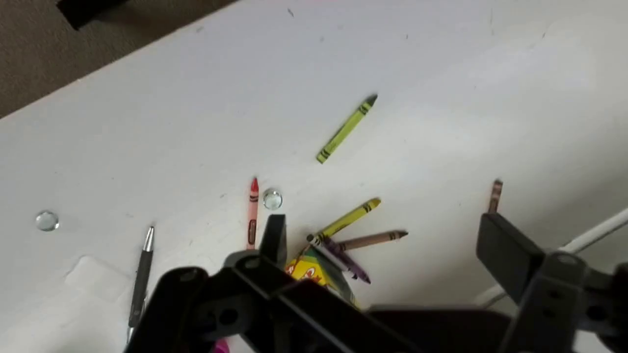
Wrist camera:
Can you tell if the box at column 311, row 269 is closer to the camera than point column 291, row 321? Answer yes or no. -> No.
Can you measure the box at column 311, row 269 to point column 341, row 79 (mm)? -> ~191 mm
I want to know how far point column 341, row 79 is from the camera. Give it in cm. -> It's roughly 35.8 cm from the lens.
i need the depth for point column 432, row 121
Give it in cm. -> 39.0 cm, roughly.
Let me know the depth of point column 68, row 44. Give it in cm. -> 101.0 cm from the camera.
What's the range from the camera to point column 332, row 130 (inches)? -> Looks like 14.6 in.
